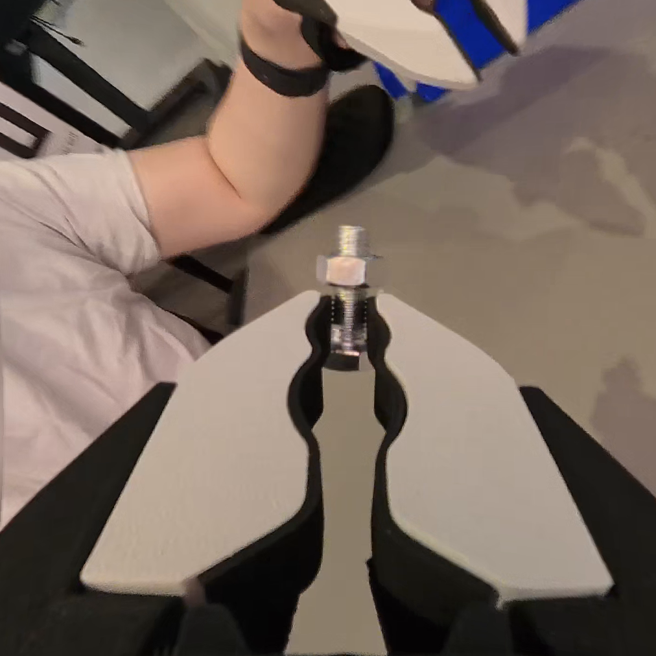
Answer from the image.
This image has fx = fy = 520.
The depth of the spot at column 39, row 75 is 253.1 centimeters.
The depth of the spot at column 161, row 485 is 7.5 centimeters.
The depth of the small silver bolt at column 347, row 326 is 13.2 centimeters.
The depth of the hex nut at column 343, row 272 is 13.1 centimeters.
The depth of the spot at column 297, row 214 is 52.3 centimeters.
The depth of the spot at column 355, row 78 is 58.4 centimeters.
